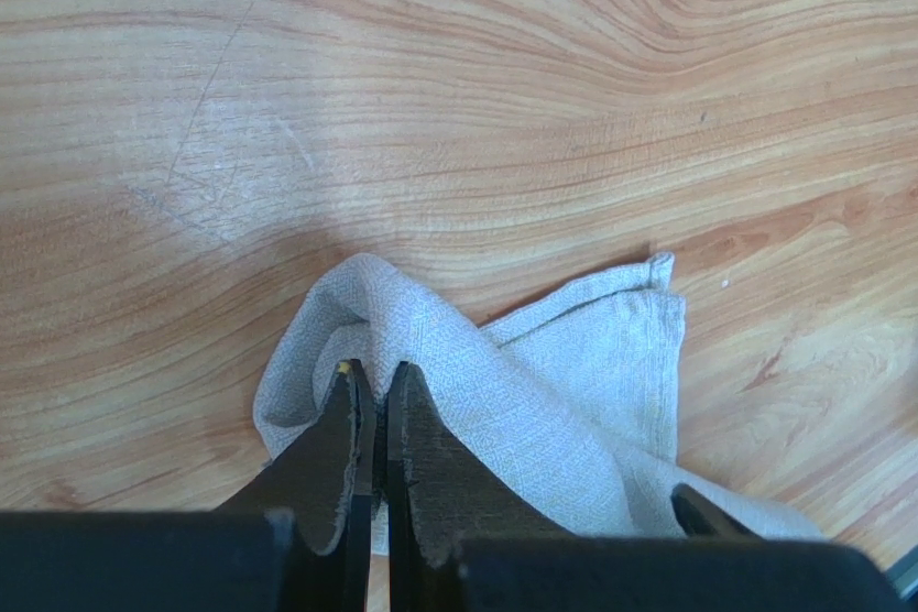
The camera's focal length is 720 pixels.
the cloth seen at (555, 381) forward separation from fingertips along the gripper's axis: 3.4 cm
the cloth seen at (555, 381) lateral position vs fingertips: right: 5.0 cm
